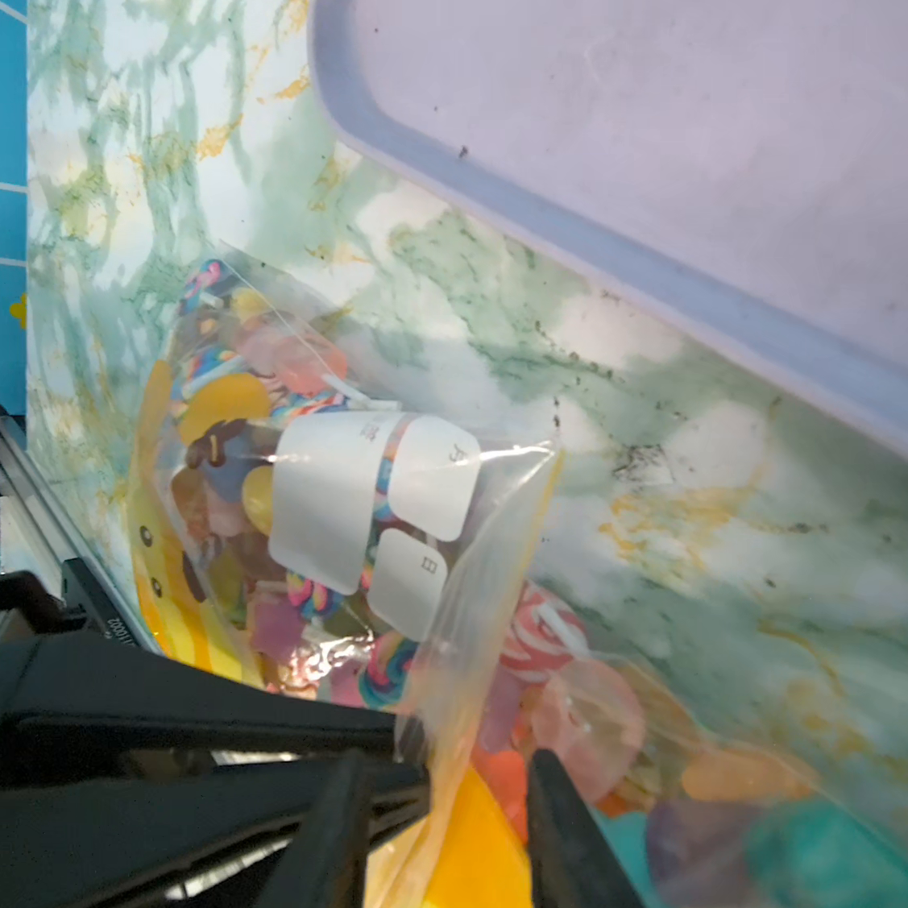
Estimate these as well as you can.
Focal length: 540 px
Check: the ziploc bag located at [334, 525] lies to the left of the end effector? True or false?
True.
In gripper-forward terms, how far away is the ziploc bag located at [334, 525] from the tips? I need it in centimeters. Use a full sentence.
In the gripper's forward direction, the gap from the tips to the ziploc bag located at [334, 525] measures 6.2 cm.
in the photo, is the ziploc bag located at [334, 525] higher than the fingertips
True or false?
True.
